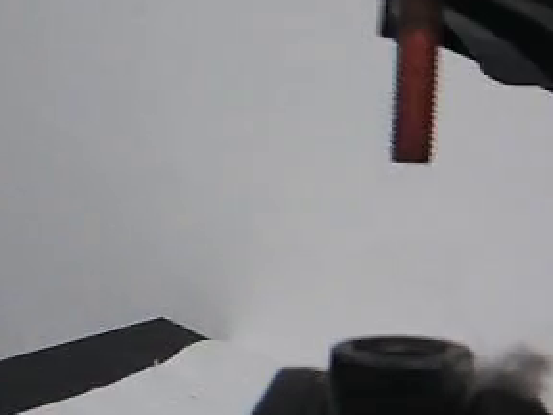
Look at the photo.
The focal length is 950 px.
Question: How far is the point at [432, 189] from where the picture was taken? Answer in inches. Answer in JSON.
Answer: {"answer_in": 30}

Question: Which one is more distant from the lens: the point at [442, 404] or the point at [191, 198]? Answer in JSON.
Answer: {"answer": "point at [191, 198]"}

Question: Distance, the point at [54, 233] to the point at [169, 156]? Answer in inches. Answer in JSON.
Answer: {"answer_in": 7}

Question: What's the as-the-crow-flies distance from the point at [191, 198] to the point at [432, 189]? Answer in inches. Answer in JSON.
Answer: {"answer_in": 10}

Question: closest to cam between the point at [523, 237] and the point at [54, 233]? Answer in JSON.
Answer: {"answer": "point at [523, 237]"}

Question: How far away does the point at [169, 156] sit from the point where this was shot? Answer in inches. Answer in JSON.
Answer: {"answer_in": 35}

Question: how far away is the point at [321, 312] from the camera in this shot
Answer in inches. Answer in JSON.
Answer: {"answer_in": 33}

